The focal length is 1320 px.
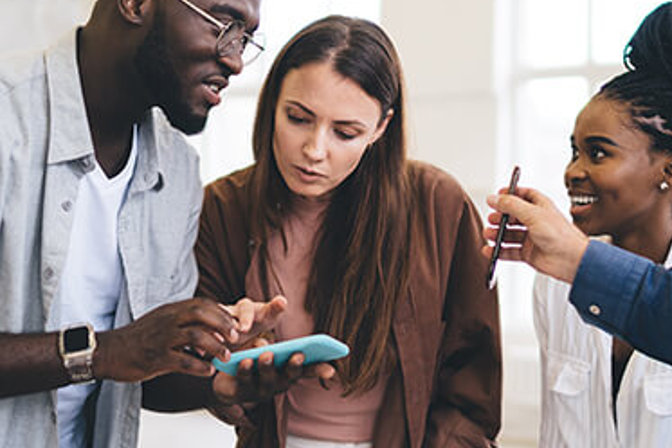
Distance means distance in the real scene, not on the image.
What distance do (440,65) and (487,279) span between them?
8.47m

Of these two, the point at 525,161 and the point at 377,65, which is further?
the point at 525,161

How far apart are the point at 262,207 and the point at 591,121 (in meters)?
0.66

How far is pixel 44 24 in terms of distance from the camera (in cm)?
466

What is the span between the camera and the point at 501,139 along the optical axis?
34.6ft

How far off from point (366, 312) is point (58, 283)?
612 mm

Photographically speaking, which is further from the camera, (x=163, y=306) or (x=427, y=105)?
(x=427, y=105)

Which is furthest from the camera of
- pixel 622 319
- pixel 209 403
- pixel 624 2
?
pixel 624 2

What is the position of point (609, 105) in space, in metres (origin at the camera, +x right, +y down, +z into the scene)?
(0.46, -0.20, 2.19)

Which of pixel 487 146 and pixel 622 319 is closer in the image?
pixel 622 319

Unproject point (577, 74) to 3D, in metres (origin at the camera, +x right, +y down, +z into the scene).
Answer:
(1.90, -1.17, 10.28)

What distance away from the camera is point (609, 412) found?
211 centimetres

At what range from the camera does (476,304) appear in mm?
2511

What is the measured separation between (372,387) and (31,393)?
2.32ft

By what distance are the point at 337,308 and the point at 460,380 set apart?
27 cm

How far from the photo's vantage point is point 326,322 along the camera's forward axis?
2.44m

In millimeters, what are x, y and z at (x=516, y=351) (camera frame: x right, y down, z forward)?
(1406, 995, 10291)

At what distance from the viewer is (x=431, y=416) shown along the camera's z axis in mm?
2470

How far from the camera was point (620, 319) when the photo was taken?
5.08 feet

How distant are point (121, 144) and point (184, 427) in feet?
29.0

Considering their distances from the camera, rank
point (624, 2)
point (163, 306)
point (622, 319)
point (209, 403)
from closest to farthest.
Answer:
point (622, 319), point (163, 306), point (209, 403), point (624, 2)

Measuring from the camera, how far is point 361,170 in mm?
2508

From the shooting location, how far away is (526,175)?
10810 millimetres
